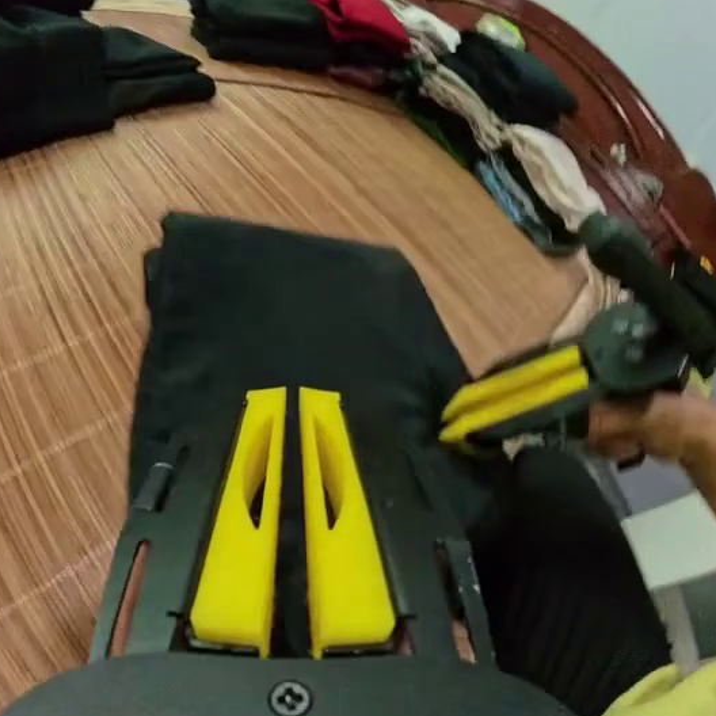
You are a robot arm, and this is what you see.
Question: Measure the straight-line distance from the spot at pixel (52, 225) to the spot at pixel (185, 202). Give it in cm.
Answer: Just about 17 centimeters.

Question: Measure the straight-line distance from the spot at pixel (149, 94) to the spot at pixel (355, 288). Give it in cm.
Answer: Just about 51 centimeters.

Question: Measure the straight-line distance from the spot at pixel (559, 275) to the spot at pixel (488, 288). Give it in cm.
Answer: Just about 53 centimeters.

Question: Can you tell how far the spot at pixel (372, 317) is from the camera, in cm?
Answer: That's 41 centimeters.

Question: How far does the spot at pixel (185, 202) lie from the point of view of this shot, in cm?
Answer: Roughly 44 centimeters from the viewpoint.

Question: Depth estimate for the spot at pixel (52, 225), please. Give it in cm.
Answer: Roughly 32 centimeters.

